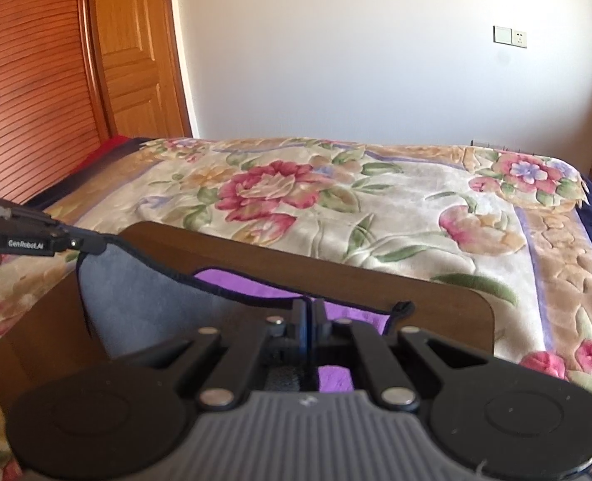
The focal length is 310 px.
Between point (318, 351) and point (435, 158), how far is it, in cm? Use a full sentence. Measured in 3D, the distance from point (435, 158) to point (318, 351) is 73.8 cm.
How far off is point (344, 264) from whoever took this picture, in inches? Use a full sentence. The range from the camera to point (344, 264) is 17.5 in.
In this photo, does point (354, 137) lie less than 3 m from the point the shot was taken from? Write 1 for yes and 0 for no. 1
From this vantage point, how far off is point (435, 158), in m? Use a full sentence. Measured from the camera, point (435, 158) is 0.701 m away.
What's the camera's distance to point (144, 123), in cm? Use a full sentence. From the viewpoint of this photo, point (144, 123) is 161.4 cm away.
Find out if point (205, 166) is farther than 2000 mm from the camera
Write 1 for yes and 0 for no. 0
